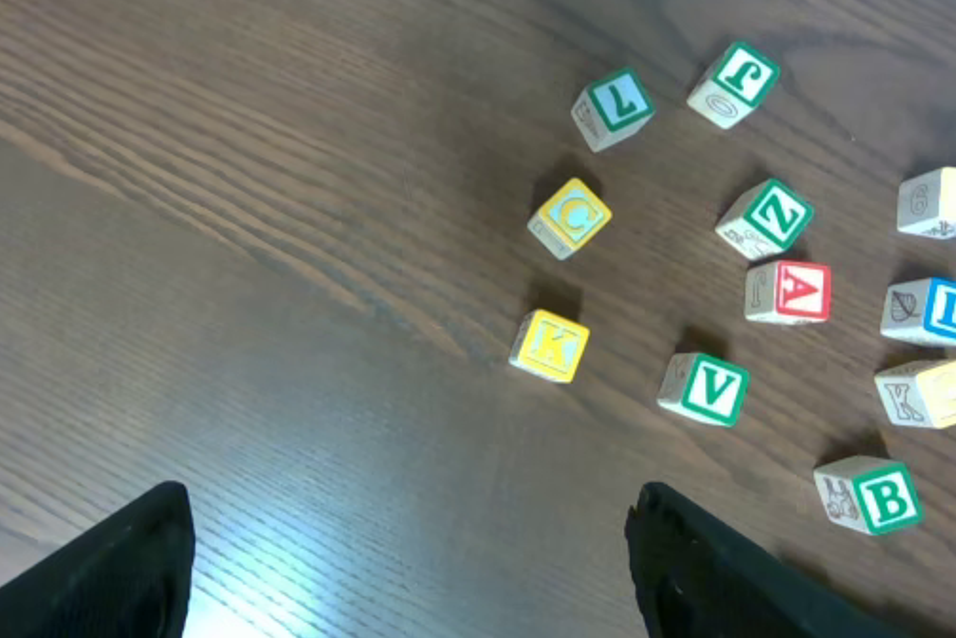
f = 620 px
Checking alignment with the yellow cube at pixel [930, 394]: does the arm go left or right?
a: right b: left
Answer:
a
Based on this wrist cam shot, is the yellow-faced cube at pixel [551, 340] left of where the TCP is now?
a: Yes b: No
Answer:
b
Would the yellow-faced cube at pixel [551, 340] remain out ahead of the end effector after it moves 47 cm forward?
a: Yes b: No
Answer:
b
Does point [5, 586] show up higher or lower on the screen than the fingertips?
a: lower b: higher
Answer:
a
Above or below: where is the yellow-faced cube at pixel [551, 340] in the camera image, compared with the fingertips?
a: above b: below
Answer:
a
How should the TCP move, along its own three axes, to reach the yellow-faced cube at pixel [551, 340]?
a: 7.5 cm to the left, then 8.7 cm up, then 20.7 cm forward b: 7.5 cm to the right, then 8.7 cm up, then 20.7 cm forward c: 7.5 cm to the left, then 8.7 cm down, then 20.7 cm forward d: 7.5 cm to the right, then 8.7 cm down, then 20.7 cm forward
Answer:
d
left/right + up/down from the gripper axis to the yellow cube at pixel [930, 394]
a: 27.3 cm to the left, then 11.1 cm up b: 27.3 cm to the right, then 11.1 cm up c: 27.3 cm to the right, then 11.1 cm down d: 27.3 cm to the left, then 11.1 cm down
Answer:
c
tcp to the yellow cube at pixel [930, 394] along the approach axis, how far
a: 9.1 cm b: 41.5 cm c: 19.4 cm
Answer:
c
